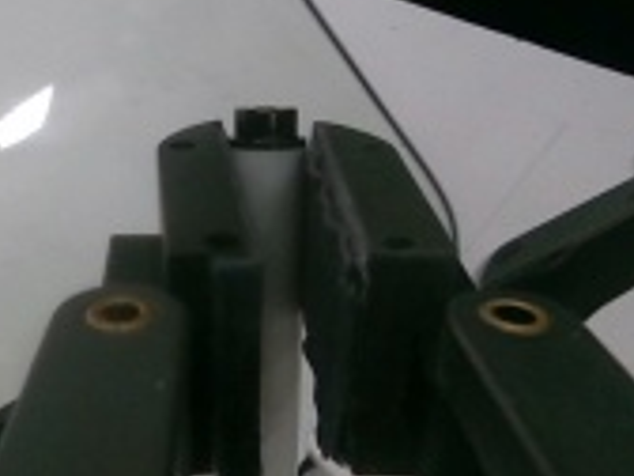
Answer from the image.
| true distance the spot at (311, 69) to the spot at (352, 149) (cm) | 18.6 |
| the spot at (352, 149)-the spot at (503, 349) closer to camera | spot at (503, 349) |
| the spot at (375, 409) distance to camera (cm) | 9.4 |
